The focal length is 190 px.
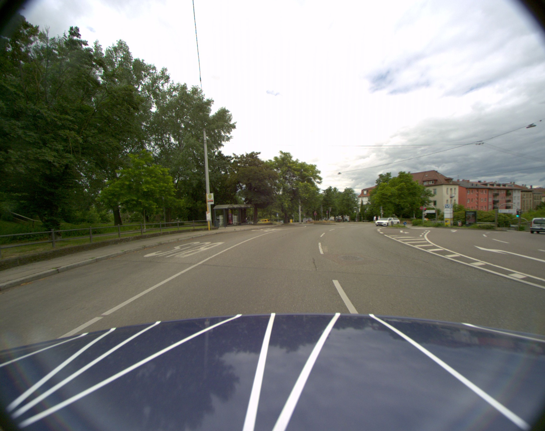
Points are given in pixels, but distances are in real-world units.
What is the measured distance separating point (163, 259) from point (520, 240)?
975 inches

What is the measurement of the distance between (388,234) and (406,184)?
38.0 m

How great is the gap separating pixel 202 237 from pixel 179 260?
21.4 ft

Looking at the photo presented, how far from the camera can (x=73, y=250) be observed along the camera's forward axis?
25.3 feet

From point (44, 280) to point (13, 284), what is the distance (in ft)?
1.61

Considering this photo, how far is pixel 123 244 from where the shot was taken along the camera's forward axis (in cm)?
1031

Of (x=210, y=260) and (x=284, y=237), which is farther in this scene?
(x=284, y=237)

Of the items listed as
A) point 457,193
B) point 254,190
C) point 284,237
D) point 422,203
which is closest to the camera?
point 284,237

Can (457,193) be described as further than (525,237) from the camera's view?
Yes

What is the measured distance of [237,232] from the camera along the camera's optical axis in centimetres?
1758

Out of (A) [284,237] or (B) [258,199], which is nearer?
(A) [284,237]

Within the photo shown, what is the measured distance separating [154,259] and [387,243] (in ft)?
40.6

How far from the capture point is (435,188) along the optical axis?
196ft

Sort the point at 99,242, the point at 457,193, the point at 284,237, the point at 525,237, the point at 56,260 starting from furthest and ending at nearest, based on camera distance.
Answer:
the point at 457,193 > the point at 525,237 > the point at 284,237 > the point at 99,242 > the point at 56,260

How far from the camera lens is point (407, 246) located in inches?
398

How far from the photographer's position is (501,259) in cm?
726

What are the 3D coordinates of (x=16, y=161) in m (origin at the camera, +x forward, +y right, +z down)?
(6.22, -8.35, -1.83)

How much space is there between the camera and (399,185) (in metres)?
48.0

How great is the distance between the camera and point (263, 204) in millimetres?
27203

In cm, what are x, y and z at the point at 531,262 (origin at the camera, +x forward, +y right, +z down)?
(674, 906, 159)

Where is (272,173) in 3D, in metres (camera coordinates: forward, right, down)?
(26.66, -0.21, -6.07)

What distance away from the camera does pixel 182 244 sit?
1113 cm

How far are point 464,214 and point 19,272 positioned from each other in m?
48.9
